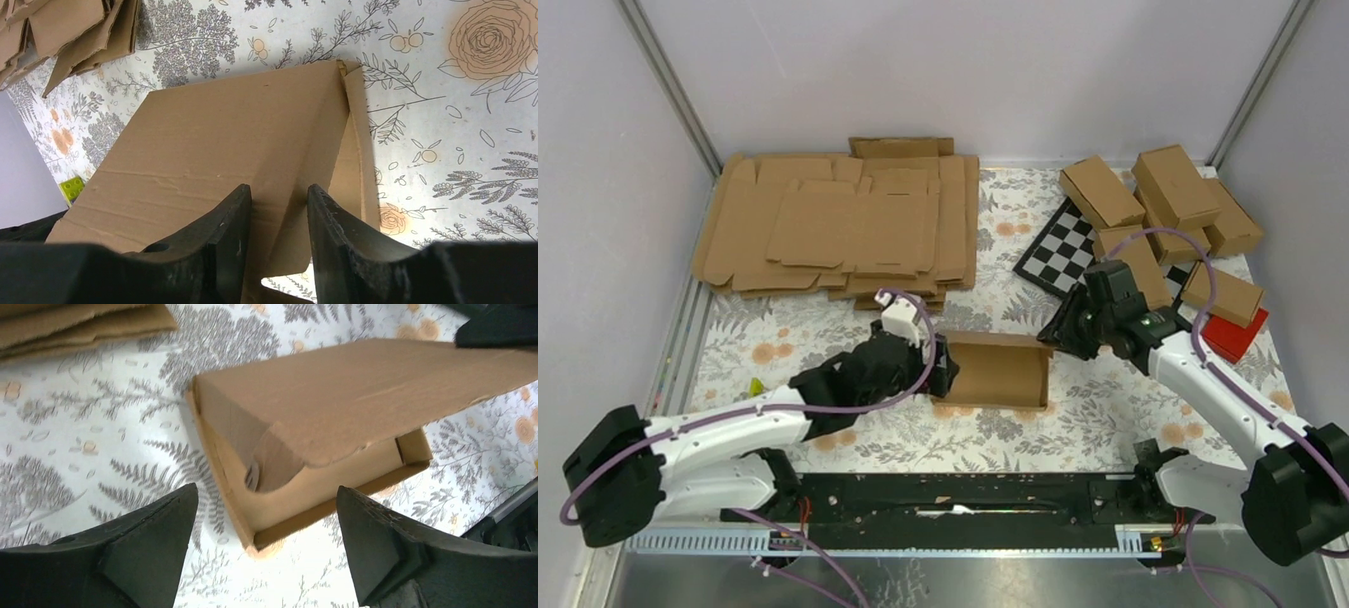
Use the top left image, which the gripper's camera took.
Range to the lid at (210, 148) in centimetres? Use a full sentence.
The distance between the lens and the lid at (210, 148) is 19.6 cm.
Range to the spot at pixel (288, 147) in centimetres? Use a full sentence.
The distance between the lens and the spot at pixel (288, 147) is 16.7 cm.
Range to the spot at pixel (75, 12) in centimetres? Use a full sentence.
The distance between the lens and the spot at pixel (75, 12) is 31.1 cm.
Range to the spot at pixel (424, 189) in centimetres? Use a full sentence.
The distance between the lens and the spot at pixel (424, 189) is 21.4 cm.
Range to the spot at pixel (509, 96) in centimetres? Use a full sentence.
The distance between the lens and the spot at pixel (509, 96) is 16.6 cm.
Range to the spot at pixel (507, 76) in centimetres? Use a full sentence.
The distance between the lens and the spot at pixel (507, 76) is 16.3 cm.
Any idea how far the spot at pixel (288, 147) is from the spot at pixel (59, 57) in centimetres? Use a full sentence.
The estimated distance from the spot at pixel (59, 57) to the spot at pixel (288, 147) is 33.8 cm.
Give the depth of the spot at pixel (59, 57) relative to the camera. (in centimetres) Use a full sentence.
The camera sees the spot at pixel (59, 57) at a depth of 36.3 cm.
